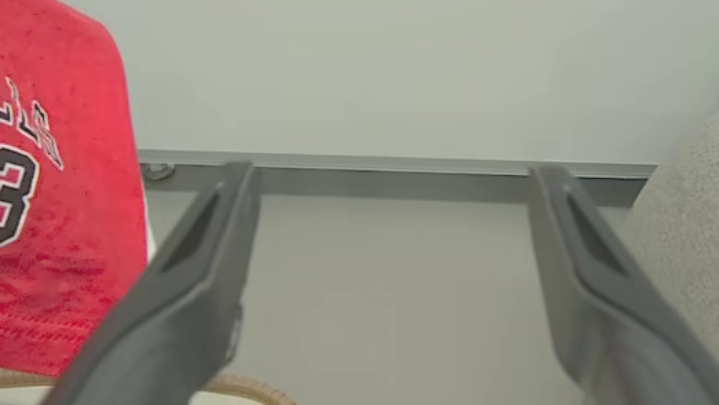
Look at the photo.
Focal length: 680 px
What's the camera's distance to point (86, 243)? The distance from the camera to point (86, 243) is 252 mm.
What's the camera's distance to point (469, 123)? The distance from the camera to point (469, 123) is 706 mm.
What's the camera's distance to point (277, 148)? The distance from the camera to point (277, 148) is 756 mm.
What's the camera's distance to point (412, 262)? The distance from the camera to point (412, 262) is 734 mm.
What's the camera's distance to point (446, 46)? The distance from the camera to point (446, 46) is 648 mm.
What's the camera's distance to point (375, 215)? The distance from the camera to point (375, 215) is 790 mm.
